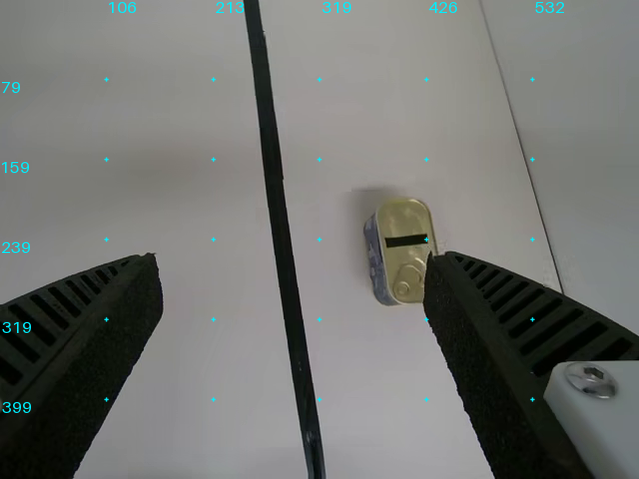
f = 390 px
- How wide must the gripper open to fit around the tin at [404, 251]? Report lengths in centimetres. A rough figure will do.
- 7 cm.
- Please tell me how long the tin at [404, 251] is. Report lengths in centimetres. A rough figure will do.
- 10 cm.
